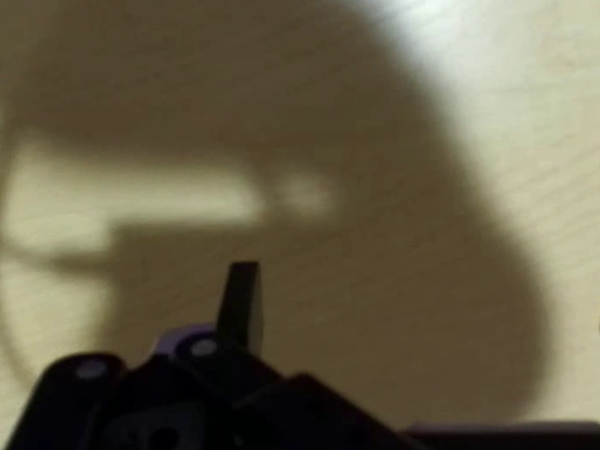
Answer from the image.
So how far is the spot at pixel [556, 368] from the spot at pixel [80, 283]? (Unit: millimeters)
About 256 mm, straight-line.

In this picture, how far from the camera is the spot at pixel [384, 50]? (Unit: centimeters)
Around 31.2 cm.

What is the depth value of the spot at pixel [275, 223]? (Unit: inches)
Depth: 12.8 in.

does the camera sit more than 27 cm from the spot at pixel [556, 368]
yes

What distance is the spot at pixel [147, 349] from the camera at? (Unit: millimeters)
About 338 mm.

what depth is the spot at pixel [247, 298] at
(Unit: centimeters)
Around 13.6 cm.

